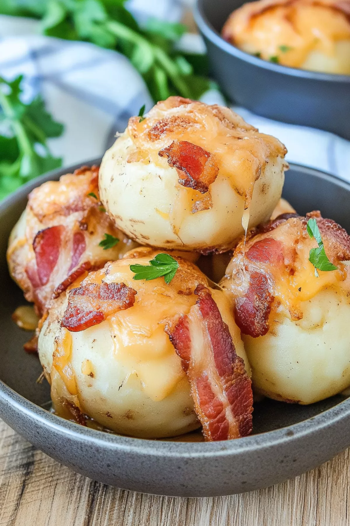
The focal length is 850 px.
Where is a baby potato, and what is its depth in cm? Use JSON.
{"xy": [125, 348], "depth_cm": 25.1}
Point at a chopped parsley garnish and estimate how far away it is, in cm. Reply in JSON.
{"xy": [319, 251], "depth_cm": 26.4}
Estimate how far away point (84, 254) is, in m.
0.302
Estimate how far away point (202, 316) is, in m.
0.256
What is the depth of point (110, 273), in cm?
26.9
